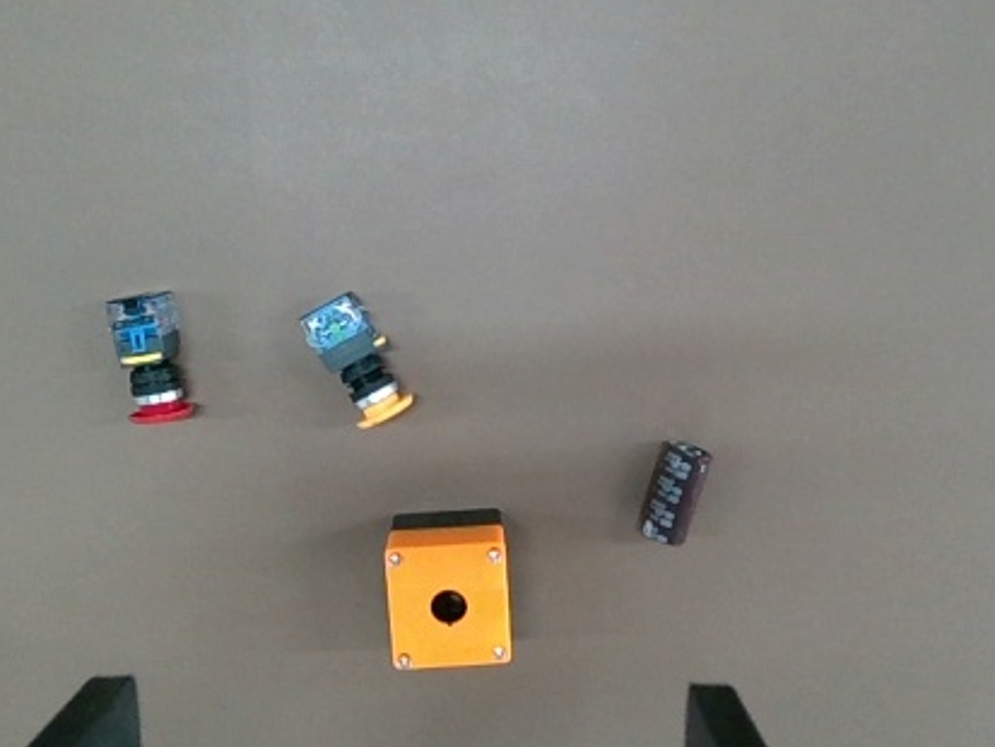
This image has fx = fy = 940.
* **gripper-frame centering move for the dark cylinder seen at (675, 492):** 13.7 centimeters to the right, 6.8 centimeters down
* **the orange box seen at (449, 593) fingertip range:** 41.6 centimeters
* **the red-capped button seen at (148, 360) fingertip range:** 44.0 centimeters
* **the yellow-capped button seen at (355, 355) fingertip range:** 41.5 centimeters
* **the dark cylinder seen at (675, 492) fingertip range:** 44.6 centimeters
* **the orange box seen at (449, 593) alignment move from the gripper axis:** 0.6 centimeters to the left, 12.6 centimeters down
